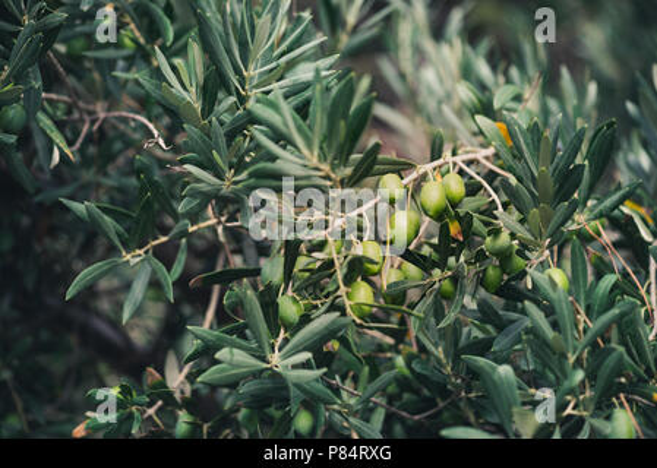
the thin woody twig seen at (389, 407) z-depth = 540 mm.
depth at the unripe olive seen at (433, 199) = 459 mm.
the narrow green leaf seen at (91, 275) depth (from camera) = 500 mm.
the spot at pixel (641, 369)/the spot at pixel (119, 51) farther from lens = The spot at pixel (119, 51).
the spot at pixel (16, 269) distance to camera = 721 mm.
